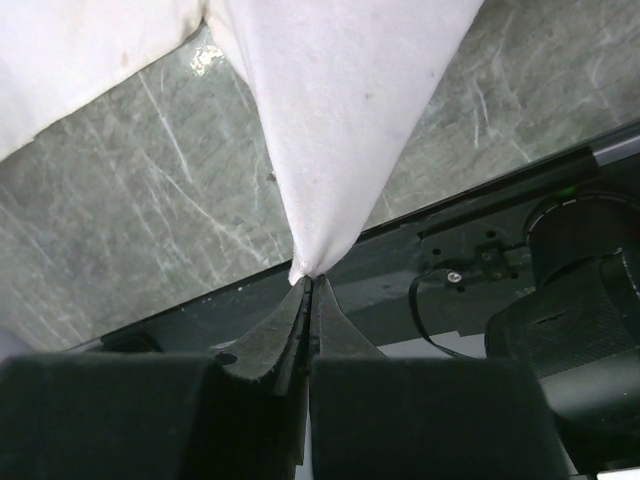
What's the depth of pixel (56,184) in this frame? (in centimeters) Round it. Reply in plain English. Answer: The estimated depth of pixel (56,184) from the camera is 39 cm.
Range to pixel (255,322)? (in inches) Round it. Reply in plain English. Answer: Pixel (255,322) is at a depth of 17 in.
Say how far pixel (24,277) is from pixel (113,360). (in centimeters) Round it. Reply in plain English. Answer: The Euclidean distance from pixel (24,277) to pixel (113,360) measures 65 cm.
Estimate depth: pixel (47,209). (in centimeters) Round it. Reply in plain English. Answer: Pixel (47,209) lies at roughly 42 cm from the camera.
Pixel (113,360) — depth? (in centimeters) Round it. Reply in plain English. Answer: The estimated depth of pixel (113,360) from the camera is 3 cm.
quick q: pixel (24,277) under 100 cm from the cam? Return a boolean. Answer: True
